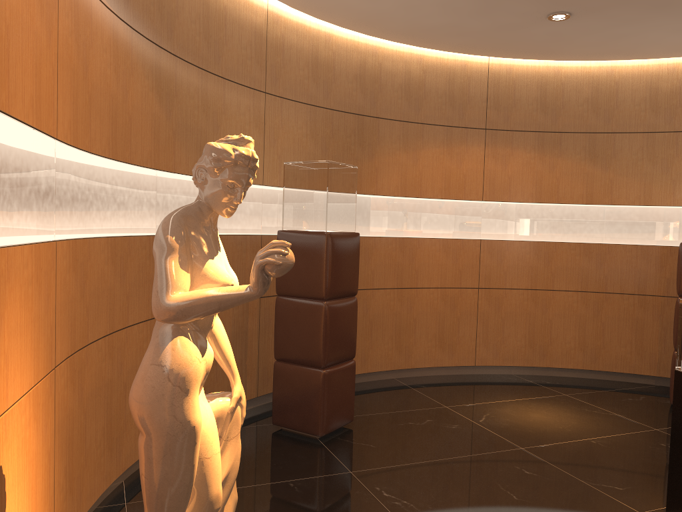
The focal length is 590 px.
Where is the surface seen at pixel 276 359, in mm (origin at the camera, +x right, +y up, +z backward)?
(-481, -769, -4416)

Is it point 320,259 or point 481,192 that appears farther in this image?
point 481,192

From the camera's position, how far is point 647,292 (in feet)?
20.0

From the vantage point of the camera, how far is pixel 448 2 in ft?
15.1

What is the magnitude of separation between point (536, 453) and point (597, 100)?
12.6 feet

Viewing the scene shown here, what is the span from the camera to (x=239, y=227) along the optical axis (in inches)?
181

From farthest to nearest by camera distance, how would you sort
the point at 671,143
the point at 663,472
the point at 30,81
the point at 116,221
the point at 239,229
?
1. the point at 671,143
2. the point at 239,229
3. the point at 663,472
4. the point at 116,221
5. the point at 30,81

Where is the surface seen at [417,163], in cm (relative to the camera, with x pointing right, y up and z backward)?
(78, 93, -596)

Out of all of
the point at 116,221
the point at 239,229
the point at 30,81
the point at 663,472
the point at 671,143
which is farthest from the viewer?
the point at 671,143

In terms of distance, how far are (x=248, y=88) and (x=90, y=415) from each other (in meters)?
2.74

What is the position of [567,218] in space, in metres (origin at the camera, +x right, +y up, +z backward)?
(2.40, 0.40, -6.24)

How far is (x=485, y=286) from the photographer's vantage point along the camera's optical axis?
6.25m

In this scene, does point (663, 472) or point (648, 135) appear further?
point (648, 135)

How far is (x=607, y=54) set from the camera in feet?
19.0

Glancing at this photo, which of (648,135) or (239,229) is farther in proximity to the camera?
(648,135)

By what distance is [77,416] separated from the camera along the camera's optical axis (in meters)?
2.73

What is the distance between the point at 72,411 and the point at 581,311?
5209 millimetres

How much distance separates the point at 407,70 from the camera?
5.84 meters

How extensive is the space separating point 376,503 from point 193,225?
85.5 inches

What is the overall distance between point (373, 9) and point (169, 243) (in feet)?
12.1

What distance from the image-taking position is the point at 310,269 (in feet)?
13.8

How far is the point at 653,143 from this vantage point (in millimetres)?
6018

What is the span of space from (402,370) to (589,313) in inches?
81.7
